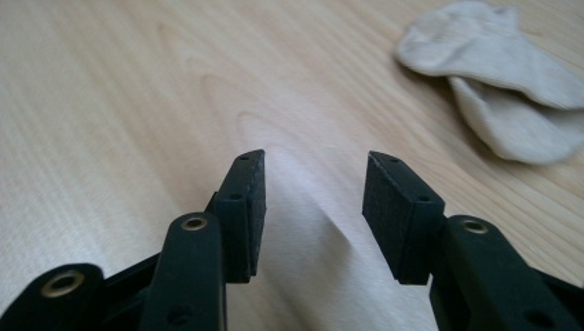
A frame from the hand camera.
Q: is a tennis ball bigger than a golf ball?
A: Yes, a tennis ball is bigger than a golf ball.
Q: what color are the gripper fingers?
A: The gripper fingers are black.
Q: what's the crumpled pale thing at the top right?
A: A piece of fabric
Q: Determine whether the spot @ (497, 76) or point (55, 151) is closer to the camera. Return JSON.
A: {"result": "point (55, 151)"}
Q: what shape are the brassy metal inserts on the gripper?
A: They're round, like little rings.
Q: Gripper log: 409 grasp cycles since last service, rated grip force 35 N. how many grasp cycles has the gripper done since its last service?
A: 409 cycles
